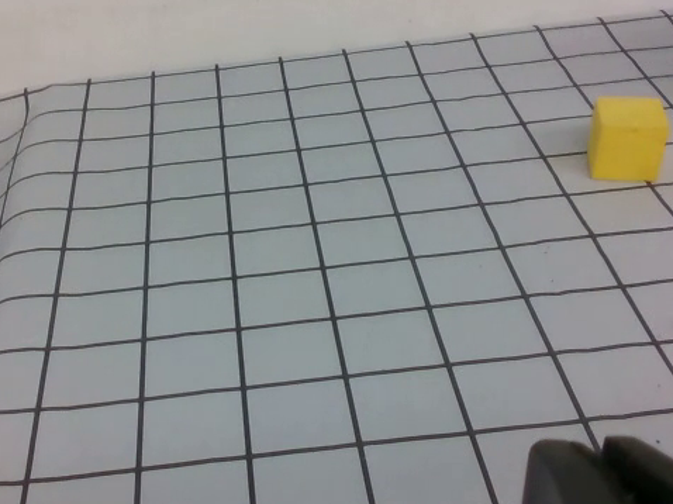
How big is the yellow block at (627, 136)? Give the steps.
Real span: about 5.3 cm
Opposite edges: (626, 180), (629, 97)
Span in pixels = sqrt((629 - 626)^2 + (180 - 97)^2) = 83 px
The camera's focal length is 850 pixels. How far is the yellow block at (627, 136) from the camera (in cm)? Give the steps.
Distance = focal length * real span / span in pixels = 850 * 5.3 / 83 = 54.3 cm
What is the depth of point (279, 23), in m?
0.69
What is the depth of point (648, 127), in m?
0.53
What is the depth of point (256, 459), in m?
0.39
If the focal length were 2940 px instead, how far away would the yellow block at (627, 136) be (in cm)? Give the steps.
Distance = focal length * real span / span in pixels = 2940 * 5.3 / 83 = 187.7 cm
